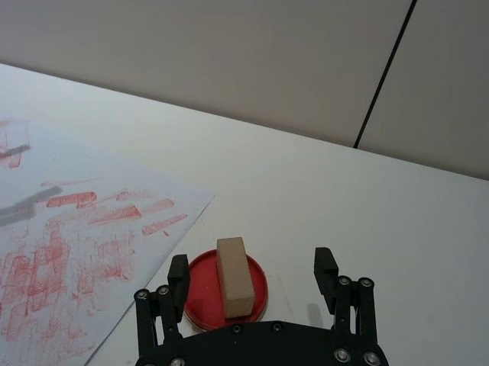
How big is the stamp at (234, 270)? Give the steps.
True size ≈ 5.0 cm
Edges: (229, 238), (241, 315)
Size in the image = √((241 − 229)² + (315 − 238)²) = 78 px
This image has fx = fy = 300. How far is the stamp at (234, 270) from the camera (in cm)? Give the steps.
Depth = focal length × true size / size in the image = 300 × 5.0 / 78 = 19.2 cm
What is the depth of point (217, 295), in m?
0.207
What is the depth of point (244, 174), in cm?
32.8
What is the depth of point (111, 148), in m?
0.335
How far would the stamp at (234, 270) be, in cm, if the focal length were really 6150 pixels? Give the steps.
Depth = focal length × true size / size in the image = 6150 × 5.0 / 78 = 394.2 cm
